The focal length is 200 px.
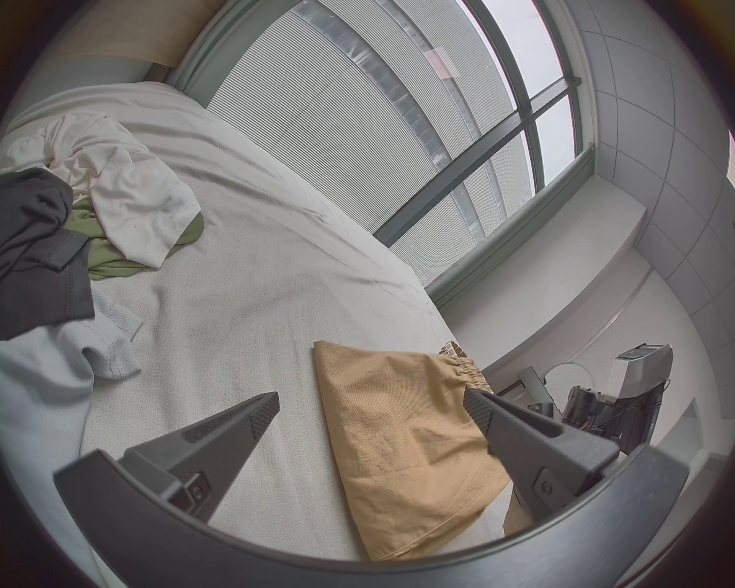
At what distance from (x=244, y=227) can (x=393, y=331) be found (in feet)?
1.294

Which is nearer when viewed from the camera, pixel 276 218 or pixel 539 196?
pixel 276 218

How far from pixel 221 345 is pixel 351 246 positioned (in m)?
0.580

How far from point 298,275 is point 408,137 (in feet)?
3.974

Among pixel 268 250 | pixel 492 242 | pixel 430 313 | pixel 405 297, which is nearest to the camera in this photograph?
pixel 268 250

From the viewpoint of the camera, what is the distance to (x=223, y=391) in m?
0.140

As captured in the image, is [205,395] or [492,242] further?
[492,242]

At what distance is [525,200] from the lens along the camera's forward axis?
1509 mm

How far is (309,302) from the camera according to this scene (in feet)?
1.038

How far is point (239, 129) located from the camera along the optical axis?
69.9 centimetres

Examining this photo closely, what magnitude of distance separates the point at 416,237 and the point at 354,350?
1344 mm

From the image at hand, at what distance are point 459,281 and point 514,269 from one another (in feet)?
1.998

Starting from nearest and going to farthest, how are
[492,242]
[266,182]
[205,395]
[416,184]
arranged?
[205,395]
[266,182]
[416,184]
[492,242]

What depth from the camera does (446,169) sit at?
1.223 metres

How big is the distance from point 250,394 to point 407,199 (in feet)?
4.817

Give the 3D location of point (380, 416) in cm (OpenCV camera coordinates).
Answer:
(1.5, 13.7, 20.2)

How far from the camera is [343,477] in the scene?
15.0 centimetres

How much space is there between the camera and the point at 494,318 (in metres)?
1.714

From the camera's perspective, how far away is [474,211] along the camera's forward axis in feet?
4.687

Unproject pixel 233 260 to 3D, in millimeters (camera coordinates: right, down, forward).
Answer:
(-185, -47, 241)

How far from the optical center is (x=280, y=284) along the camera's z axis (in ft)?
0.941

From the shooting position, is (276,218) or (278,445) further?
(276,218)

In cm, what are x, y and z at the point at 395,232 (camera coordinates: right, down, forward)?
(19.7, -43.6, 136.2)
